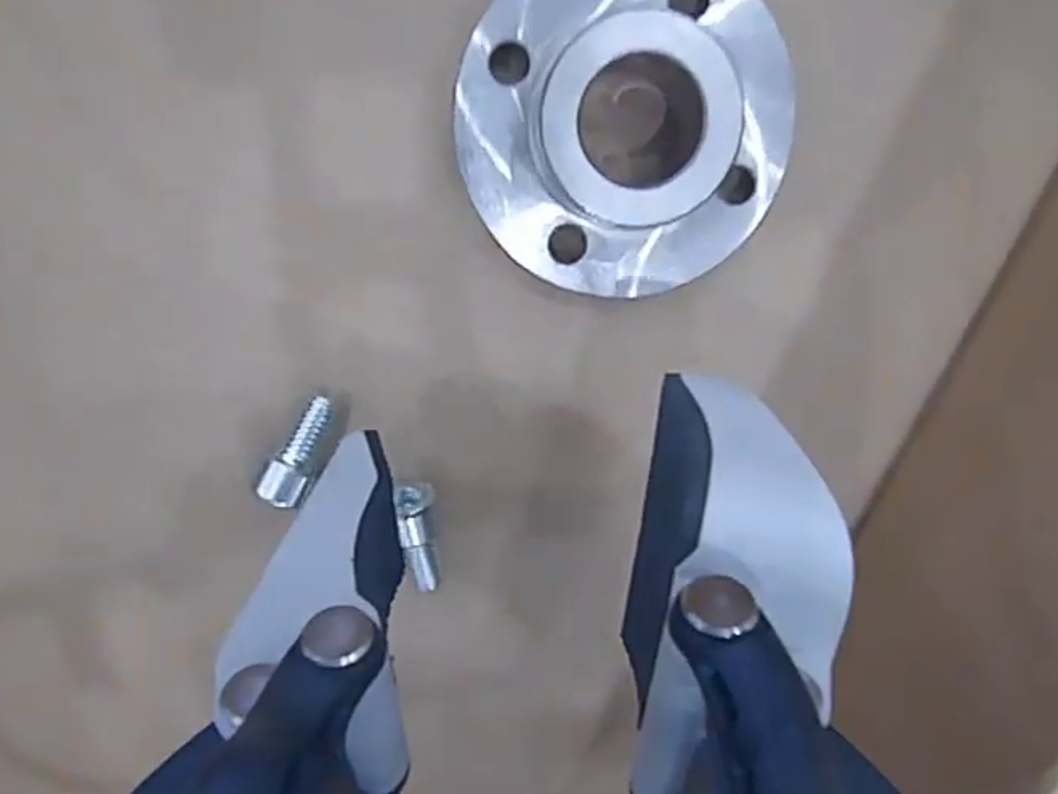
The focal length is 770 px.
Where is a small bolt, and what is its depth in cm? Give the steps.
Position in the image: (289, 472)
Endpoints: (270, 504), (336, 399)
Size in the image = sqrt((336 - 270)^2 + (504 - 399)^2) = 124 px
Real size: about 2.3 cm
Distance = focal length * real size / size in the image = 770 * 2.3 / 124 = 14.3 cm
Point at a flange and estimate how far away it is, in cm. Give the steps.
Position in the image: (624, 89)
Endpoints: (456, 113), (794, 113)
Size in the image = 794 - 456 = 338 px
Real size: about 5.6 cm
Distance = focal length * real size / size in the image = 770 * 5.6 / 338 = 12.8 cm
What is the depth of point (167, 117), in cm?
12.8
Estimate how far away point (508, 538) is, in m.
0.16
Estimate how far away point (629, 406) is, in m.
0.15
